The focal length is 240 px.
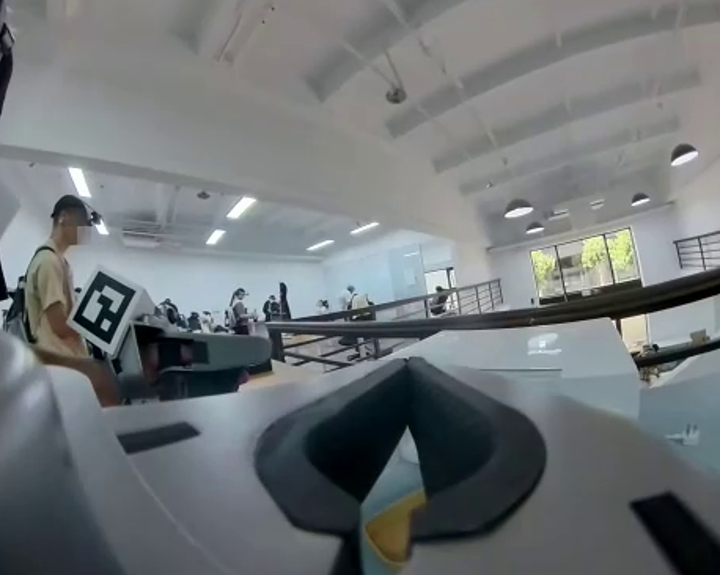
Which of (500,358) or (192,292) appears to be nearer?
(500,358)

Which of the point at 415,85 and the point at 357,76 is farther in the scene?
the point at 415,85

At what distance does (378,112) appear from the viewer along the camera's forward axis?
286.5 centimetres

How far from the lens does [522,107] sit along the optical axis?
97.53 inches

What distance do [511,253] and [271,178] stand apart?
5491 millimetres

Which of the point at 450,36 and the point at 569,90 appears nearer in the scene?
the point at 450,36

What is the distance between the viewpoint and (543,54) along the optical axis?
150.5cm

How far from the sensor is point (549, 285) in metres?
4.601

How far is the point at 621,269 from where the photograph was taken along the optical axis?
10.847 feet

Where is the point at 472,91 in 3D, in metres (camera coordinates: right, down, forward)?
(1.451, -2.655, 2.299)

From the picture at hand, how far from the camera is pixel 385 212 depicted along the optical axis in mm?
3278

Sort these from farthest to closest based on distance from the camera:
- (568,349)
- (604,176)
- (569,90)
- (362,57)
(604,176), (569,90), (362,57), (568,349)

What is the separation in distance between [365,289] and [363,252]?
0.854 m

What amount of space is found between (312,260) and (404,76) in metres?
4.335

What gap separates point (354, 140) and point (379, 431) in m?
3.519

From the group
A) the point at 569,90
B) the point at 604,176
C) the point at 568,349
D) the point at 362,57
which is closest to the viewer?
the point at 568,349

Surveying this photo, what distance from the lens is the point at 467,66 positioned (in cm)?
202.9

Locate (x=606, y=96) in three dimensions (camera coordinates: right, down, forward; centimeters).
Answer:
(384.2, -294.1, 171.5)

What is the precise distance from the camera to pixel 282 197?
2317 mm

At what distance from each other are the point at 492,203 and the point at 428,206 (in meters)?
2.352

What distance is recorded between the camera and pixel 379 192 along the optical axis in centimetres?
322.6

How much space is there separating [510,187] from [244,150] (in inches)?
207.11

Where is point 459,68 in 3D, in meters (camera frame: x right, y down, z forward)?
(1.184, -2.815, 2.069)
